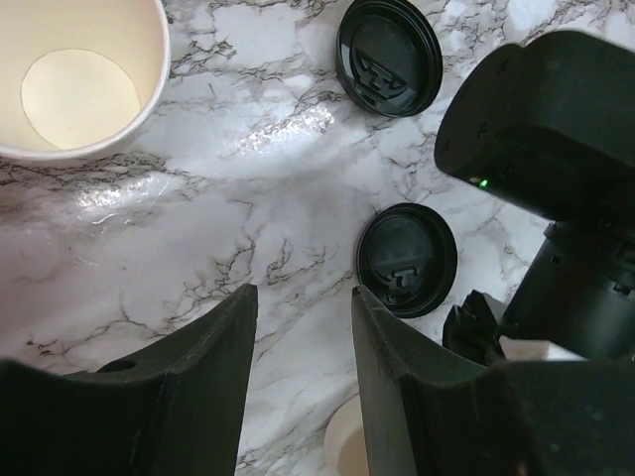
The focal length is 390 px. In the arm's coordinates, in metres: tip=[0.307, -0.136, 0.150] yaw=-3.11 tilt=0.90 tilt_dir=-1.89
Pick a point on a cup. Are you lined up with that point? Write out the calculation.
Cup: at (84, 64)
Spot straight below the gripper: (235, 261)
Error right in the picture ≈ -0.088 m
Error up in the picture ≈ 0.119 m
Picture right, in the arm's axes = (cos(yaw), sin(yaw)) = (cos(-3.11), sin(-3.11)) = (-1.000, -0.032)
Picture up, in the arm's axes = (-sin(yaw), cos(yaw)) = (0.032, -1.000)
Move = error right * picture right + error up * picture up = -0.088 * (-1.000, -0.032) + 0.119 * (0.032, -1.000) = (0.092, -0.116) m
Target = tip + move = (0.307, -0.136) + (0.092, -0.116) = (0.399, -0.252) m
Distance to move = sqrt(0.092^2 + (-0.116)^2) = 0.148 m
Lined up (within 0.02 m)? 0.148 >= 0.02, so no
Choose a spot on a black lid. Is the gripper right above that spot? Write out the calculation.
Black lid: at (389, 52)
Spot straight below the gripper: (235, 261)
Error right in the picture ≈ 0.119 m
Error up in the picture ≈ 0.159 m
Picture right, in the arm's axes = (cos(yaw), sin(yaw)) = (cos(-3.11), sin(-3.11)) = (-1.000, -0.032)
Picture up, in the arm's axes = (-sin(yaw), cos(yaw)) = (0.032, -1.000)
Move = error right * picture right + error up * picture up = 0.119 * (-1.000, -0.032) + 0.159 * (0.032, -1.000) = (-0.114, -0.163) m
Target = tip + move = (0.307, -0.136) + (-0.114, -0.163) = (0.193, -0.299) m
Distance to move = sqrt((-0.114)^2 + (-0.163)^2) = 0.199 m
Lined up (within 0.02 m)? 0.199 >= 0.02, so no
